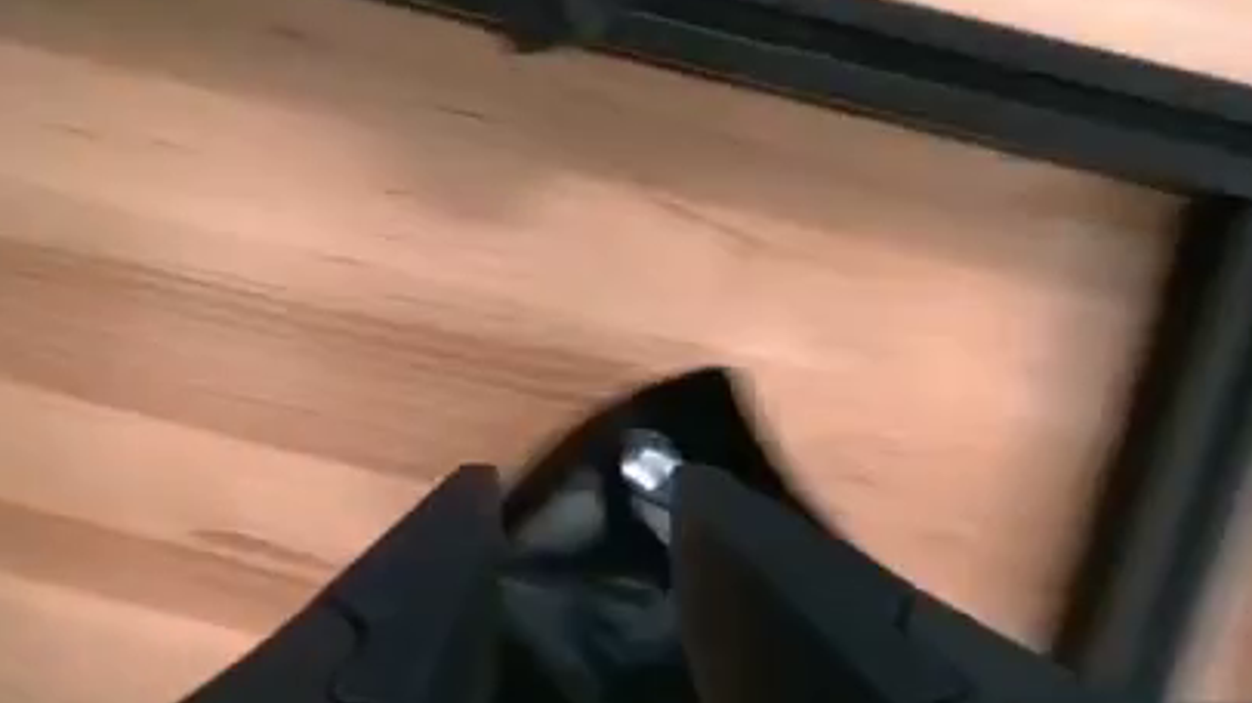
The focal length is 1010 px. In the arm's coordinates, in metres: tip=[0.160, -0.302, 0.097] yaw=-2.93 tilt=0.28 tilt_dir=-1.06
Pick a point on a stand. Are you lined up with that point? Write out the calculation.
Stand: at (646, 470)
Spot straight below the gripper: (596, 372)
Gap right in the image ≈ 0.011 m
Gap up in the image ≈ -0.021 m
Image right, in the arm's axes = (cos(yaw), sin(yaw)) = (cos(-2.93), sin(-2.93)) = (-0.978, -0.210)
Image up, in the arm's axes = (-sin(yaw), cos(yaw)) = (0.210, -0.978)
Move = gap right * image right + gap up * image up = 0.011 * (-0.978, -0.210) + (-0.021) * (0.210, -0.978) = (-0.015, 0.018) m
New position = tip + move = (0.160, -0.302) + (-0.015, 0.018) = (0.145, -0.284) m
Distance to move = sqrt((-0.015)^2 + 0.018^2) = 0.023 m
Lined up (within 0.02 m)? 0.023 >= 0.02, so no
